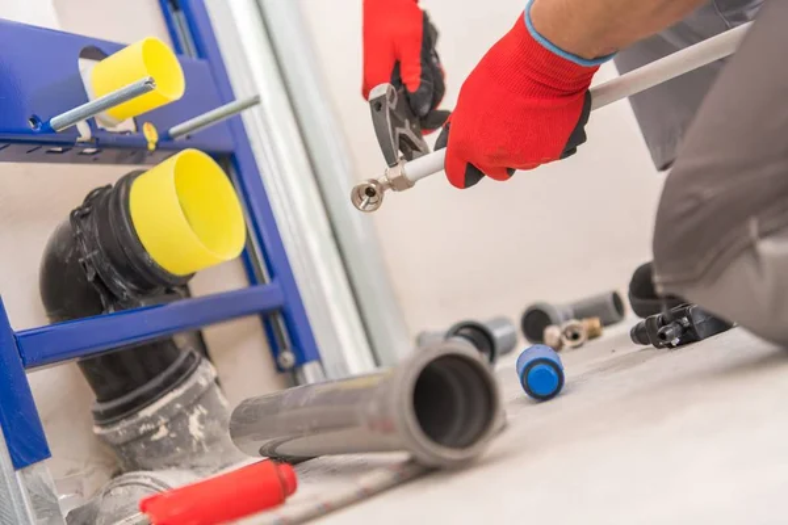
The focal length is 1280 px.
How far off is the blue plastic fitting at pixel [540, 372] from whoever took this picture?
Roughly 94.8 cm.

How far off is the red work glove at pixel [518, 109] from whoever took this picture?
Roughly 97.5 cm.

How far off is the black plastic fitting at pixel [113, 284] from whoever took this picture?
Roughly 115.4 cm.

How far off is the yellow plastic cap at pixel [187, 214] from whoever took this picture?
Roughly 121.7 cm.

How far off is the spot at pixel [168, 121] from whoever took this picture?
Roughly 126.9 cm.

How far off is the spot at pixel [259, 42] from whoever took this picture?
Roughly 151.1 cm.

